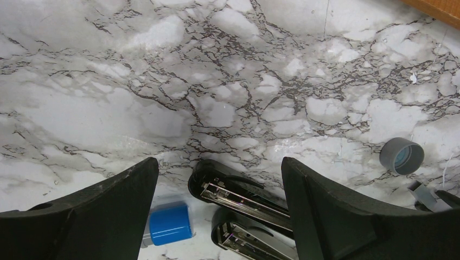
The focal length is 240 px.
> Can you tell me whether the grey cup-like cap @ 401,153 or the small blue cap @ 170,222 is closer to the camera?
The small blue cap.
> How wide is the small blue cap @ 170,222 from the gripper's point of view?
32 mm.
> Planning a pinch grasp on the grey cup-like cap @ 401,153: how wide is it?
37 mm.
